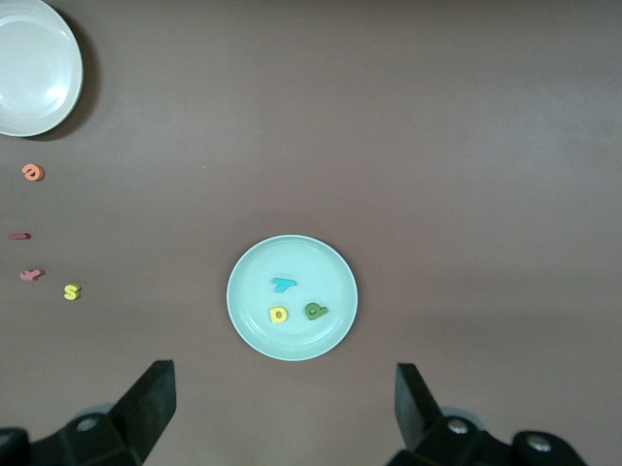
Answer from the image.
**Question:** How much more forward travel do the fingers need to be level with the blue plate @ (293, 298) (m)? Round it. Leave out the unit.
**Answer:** 0.42

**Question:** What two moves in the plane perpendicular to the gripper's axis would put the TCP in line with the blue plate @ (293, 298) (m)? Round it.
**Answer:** 0.02 to the left and 0.09 down

